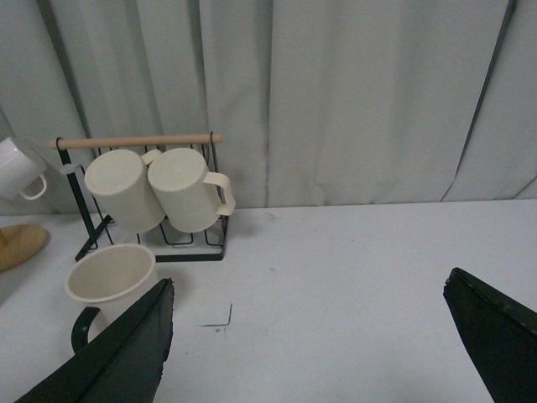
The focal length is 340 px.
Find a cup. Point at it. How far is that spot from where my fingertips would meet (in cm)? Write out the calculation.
Where the fingertips would meet: pixel (295, 280), depth: about 10.0 cm
Cup: pixel (23, 167), depth: about 48.6 cm
Forward = object depth - fingertip depth = 48.6 - 10.0 = 38.6 cm
Right of the fingertips: about -36.9 cm
Down from the fingertips: about -7.8 cm
Total distance = sqrt(forward^2 + right^2 + down^2) = sqrt(38.6^2 + (-36.9)^2 + (-7.8)^2) = 54.0 cm
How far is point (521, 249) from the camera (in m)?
0.522
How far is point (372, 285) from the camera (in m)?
0.462
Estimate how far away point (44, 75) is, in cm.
47.8
